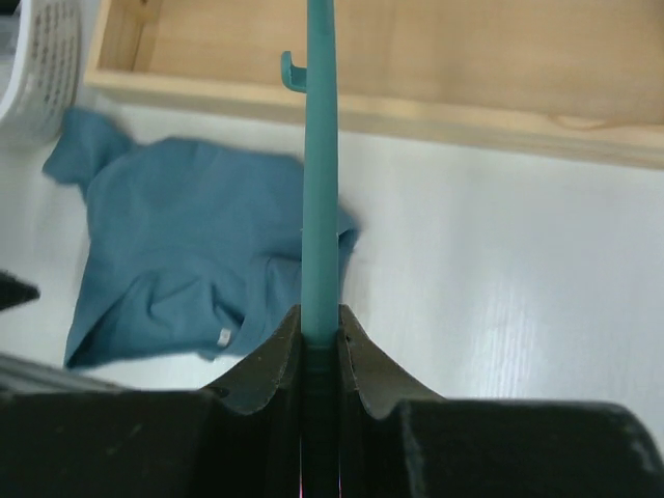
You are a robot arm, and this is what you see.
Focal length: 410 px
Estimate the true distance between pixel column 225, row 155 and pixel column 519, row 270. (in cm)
~29.6 centimeters
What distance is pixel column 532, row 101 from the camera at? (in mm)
~358 millimeters
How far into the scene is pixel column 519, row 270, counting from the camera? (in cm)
~35.6 centimeters
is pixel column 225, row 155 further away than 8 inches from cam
yes
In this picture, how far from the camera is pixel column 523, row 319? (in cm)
~35.3 centimeters
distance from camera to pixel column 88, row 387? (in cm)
~45.0 centimeters
